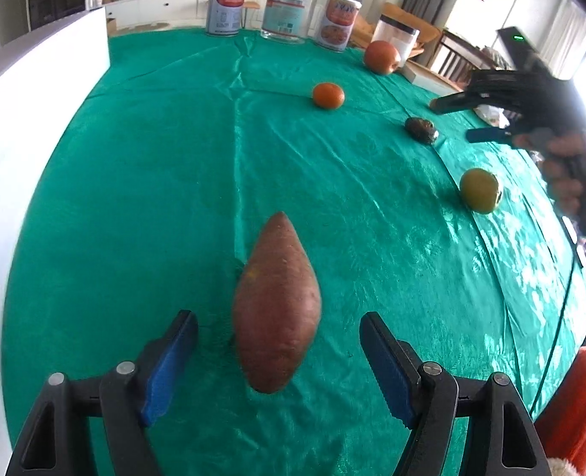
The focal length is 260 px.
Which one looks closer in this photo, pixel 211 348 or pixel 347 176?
pixel 211 348

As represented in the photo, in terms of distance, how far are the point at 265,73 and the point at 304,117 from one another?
0.348 ft

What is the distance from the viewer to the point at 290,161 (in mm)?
199

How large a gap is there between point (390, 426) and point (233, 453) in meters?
0.086

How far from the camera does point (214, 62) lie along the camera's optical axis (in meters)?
0.279

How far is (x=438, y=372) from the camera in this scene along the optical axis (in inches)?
2.70

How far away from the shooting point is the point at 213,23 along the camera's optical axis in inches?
13.03

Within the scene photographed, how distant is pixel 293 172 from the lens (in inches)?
7.59

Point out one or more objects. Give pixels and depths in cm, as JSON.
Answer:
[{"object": "green-clothed tabletop", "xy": [178, 155], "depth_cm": 17.7}, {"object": "sweet potato", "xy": [276, 304], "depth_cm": 9.8}]

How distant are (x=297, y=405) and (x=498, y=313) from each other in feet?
0.634

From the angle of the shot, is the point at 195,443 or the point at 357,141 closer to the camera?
the point at 195,443

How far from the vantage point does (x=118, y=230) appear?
0.134 metres

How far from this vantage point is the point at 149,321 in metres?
0.114

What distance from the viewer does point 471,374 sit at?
13.9 cm

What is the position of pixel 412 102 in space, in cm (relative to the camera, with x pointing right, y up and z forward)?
(20.1, 22.3, 36.1)

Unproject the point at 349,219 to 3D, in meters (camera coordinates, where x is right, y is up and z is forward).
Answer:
(0.040, 0.013, 0.182)

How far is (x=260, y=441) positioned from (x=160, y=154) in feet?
0.647

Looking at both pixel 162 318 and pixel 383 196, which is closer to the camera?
pixel 162 318
